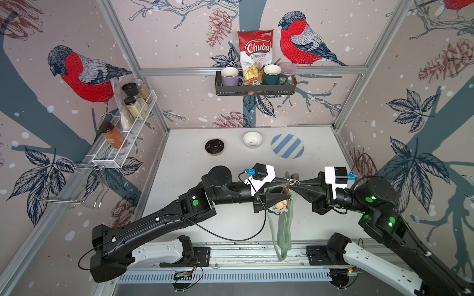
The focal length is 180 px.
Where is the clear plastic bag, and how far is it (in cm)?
(127, 122), 71.7 cm
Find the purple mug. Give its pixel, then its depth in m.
(230, 77), 0.821 m
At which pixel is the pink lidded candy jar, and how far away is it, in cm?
(288, 68), 86.2 cm
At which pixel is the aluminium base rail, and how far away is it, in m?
(240, 263), 0.735 m
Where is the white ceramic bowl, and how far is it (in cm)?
(252, 139), 113.7 cm
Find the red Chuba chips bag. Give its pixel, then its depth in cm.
(255, 46), 79.1 cm
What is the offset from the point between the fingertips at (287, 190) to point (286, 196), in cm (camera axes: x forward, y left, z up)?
-2.3, 0.8, -1.2
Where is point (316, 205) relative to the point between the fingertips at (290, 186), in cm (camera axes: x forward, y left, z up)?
-1.2, -6.6, -4.8
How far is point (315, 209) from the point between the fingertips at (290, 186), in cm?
8.6
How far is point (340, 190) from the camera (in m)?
0.453
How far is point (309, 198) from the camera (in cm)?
49.7
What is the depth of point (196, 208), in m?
0.443
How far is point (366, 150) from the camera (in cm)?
98.8
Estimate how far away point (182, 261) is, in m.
0.638
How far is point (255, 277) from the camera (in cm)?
70.6
